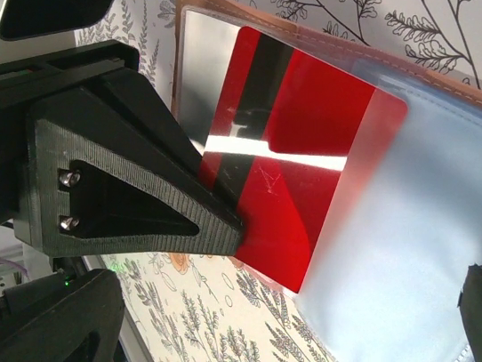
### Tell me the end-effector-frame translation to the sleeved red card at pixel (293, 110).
left 0.1 inches, then up 1.3 inches, then forward 1.6 inches

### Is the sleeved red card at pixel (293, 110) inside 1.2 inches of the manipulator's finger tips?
no

